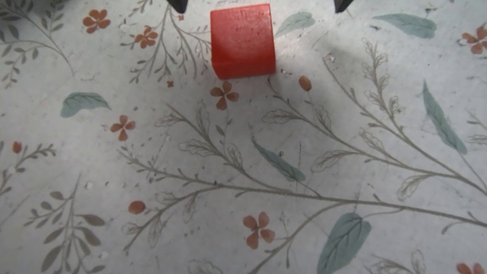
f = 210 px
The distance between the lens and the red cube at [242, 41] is 0.101 m.
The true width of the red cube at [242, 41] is 0.030 m.
